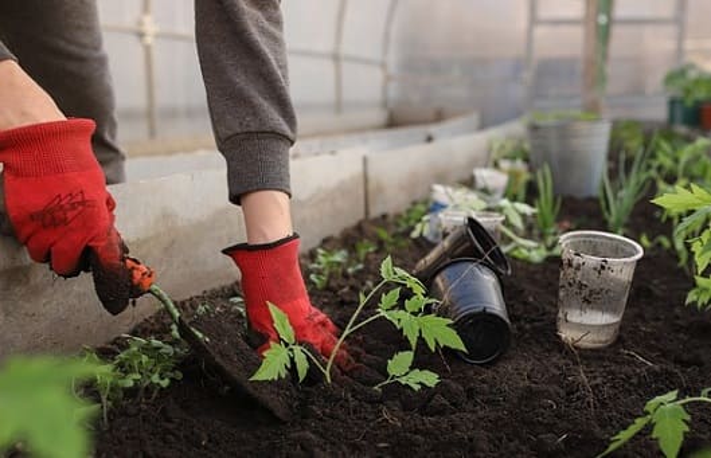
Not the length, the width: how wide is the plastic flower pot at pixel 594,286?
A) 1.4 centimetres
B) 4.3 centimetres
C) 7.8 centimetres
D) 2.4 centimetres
C
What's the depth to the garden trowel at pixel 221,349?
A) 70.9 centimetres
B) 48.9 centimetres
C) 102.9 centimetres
C
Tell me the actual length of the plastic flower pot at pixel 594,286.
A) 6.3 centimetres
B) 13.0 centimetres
B
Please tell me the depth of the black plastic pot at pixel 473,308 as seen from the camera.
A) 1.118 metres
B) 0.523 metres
A
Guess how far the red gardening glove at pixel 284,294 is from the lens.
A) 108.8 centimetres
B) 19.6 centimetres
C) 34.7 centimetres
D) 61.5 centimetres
A
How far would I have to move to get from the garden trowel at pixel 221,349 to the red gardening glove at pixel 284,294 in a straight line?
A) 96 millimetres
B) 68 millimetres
A
